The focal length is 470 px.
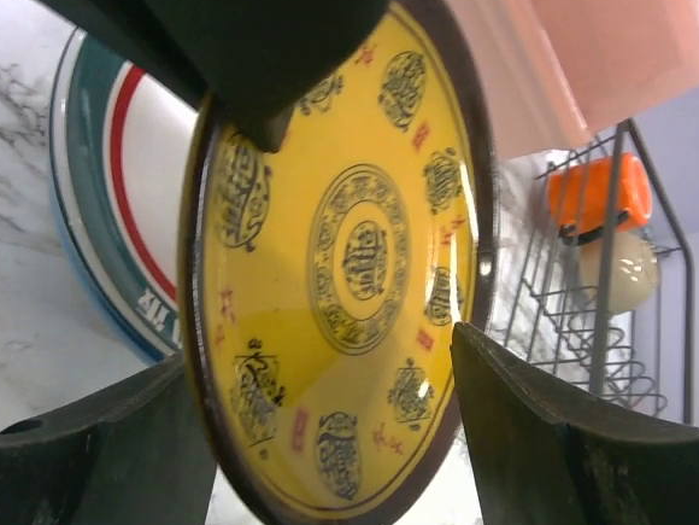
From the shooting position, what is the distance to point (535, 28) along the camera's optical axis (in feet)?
1.118

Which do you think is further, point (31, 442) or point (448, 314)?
point (448, 314)

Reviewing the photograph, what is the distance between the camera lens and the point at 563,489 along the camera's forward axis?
0.067 metres

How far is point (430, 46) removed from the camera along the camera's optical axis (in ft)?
0.479

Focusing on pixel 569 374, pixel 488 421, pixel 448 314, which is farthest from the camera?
pixel 569 374

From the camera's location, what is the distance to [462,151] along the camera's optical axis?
17.7cm

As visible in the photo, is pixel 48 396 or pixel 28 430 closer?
pixel 28 430

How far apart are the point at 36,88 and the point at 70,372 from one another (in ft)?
0.419

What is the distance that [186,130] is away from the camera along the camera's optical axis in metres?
0.217

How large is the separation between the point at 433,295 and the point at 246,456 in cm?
10.0

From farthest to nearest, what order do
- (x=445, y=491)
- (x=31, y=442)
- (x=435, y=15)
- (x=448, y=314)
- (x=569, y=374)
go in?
(x=569, y=374) → (x=445, y=491) → (x=448, y=314) → (x=435, y=15) → (x=31, y=442)

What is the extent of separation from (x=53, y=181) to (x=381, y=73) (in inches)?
4.36

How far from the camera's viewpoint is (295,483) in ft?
0.354

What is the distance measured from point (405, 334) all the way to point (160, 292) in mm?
97

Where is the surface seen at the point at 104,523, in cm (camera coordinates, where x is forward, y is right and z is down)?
(7.4, -3.9, 4.1)

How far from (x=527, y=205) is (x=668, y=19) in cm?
26.1

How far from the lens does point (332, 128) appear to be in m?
0.121

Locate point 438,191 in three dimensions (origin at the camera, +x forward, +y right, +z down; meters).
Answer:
(0.174, 0.033, -0.026)

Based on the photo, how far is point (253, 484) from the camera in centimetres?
9.3

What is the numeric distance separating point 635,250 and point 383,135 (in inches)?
20.33

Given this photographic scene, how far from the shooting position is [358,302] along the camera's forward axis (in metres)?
0.137

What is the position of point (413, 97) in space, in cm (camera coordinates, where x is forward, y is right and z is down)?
(15.0, 2.1, -5.2)
